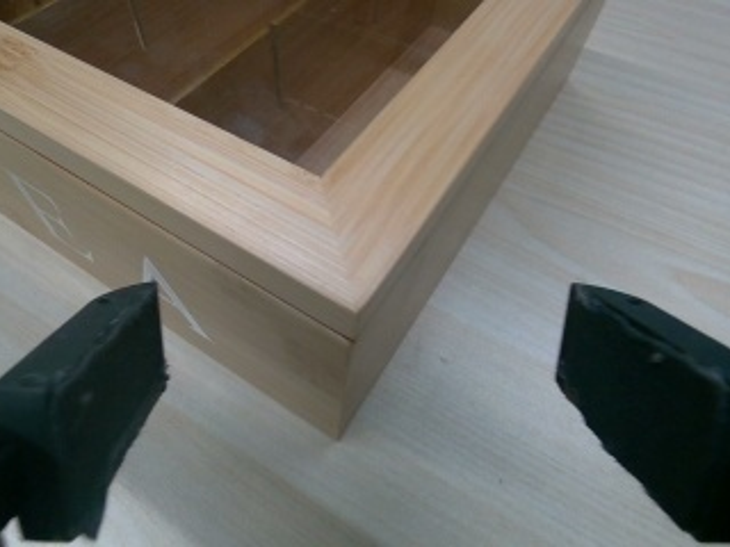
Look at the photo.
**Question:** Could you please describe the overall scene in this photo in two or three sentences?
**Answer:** A light wooden box with a see-through panel framed in its top sits on a pale, wood-grained surface, with one corner pointing toward the camera. Dividers are visible inside it, and part of some white lettering shows on its side. Two dark gripper fingers reach in from the left and right edges of the photo.

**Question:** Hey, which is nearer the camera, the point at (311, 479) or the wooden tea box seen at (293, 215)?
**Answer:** the wooden tea box seen at (293, 215)

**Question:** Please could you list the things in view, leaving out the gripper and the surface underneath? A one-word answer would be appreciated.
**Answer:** Box

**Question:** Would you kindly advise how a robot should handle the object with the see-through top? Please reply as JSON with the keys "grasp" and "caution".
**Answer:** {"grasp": "Hold it firmly but gently by its solid wooden sides", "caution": "Avoid pressing on the clear panel, and keep it level in case there is something inside"}

